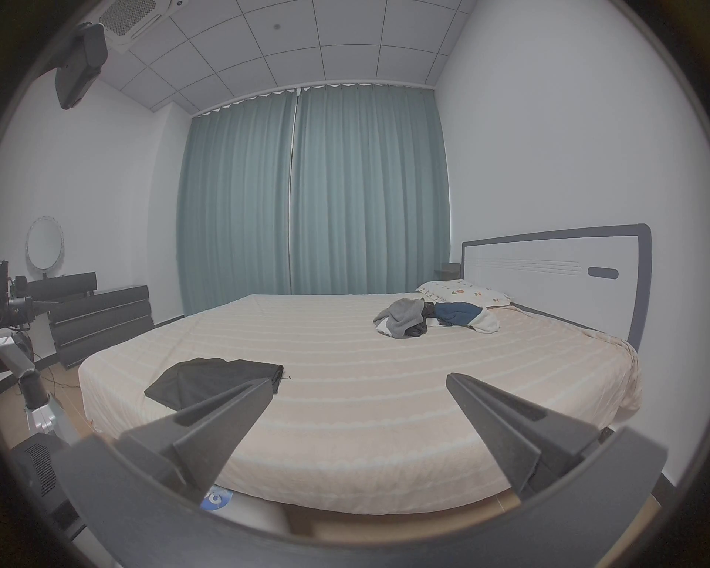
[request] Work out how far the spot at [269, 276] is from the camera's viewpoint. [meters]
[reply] 1.924
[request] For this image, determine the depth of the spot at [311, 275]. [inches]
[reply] 76.2
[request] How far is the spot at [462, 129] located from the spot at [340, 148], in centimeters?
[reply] 124.3
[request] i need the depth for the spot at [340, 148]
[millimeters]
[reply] 1765
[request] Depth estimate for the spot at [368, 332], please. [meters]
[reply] 0.762
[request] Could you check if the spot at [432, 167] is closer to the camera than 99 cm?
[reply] no
